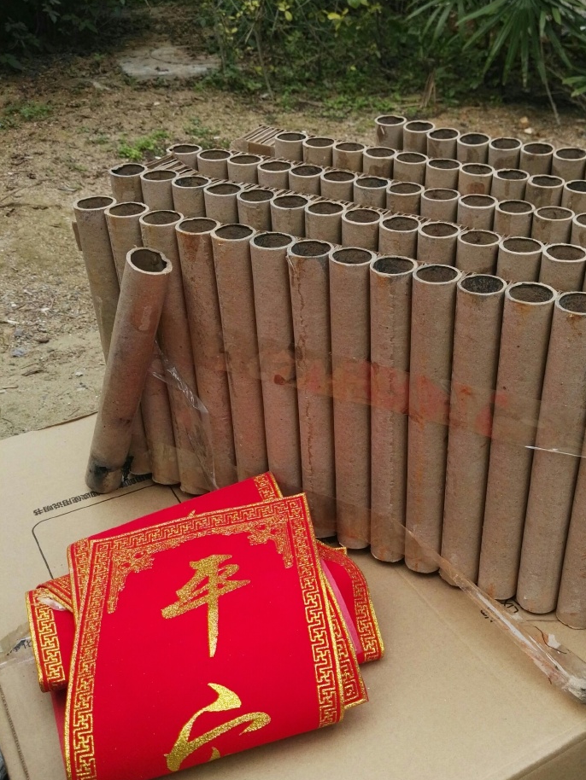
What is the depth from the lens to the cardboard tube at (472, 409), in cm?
70.4
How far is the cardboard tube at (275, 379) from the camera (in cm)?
76.1
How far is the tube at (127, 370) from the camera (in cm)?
78.1
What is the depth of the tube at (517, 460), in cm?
63.2
